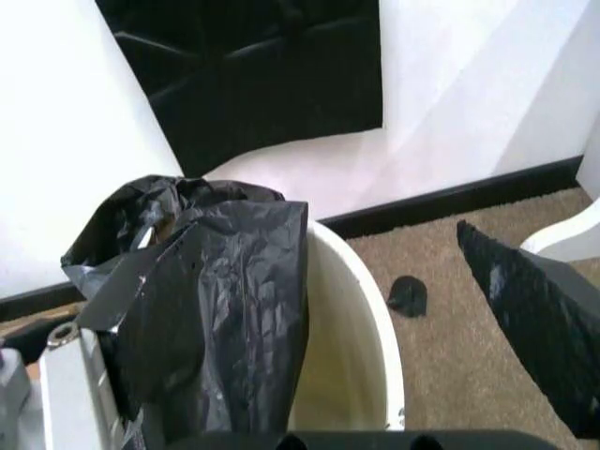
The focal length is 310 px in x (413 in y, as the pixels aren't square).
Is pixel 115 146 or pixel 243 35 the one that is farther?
pixel 115 146

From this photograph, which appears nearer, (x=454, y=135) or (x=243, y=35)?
(x=243, y=35)

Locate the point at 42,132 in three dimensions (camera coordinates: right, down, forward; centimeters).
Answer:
(-38.2, -10.8, 45.7)

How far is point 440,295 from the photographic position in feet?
1.615

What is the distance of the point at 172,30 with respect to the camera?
14.14 inches

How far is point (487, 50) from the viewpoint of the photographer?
40.1cm

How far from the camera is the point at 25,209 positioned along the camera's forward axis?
540 millimetres

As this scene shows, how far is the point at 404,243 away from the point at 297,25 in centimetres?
34.9

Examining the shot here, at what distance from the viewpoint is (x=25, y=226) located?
22.20 inches

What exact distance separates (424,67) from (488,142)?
16.6 centimetres

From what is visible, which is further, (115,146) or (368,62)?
(115,146)

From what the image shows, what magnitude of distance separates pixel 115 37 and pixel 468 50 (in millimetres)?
445

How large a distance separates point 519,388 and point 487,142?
27.8cm

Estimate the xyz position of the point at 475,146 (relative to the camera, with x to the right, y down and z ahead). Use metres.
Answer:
(0.294, -0.098, 0.487)

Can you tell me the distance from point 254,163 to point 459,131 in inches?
12.89

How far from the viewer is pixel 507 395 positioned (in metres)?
0.397

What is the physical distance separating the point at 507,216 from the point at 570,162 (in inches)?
4.60

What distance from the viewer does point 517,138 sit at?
0.480 m

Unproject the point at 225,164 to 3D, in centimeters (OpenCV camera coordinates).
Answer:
(-11.2, -7.6, 49.1)

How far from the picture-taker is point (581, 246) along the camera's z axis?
44.2cm

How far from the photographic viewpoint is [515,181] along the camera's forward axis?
52.4cm
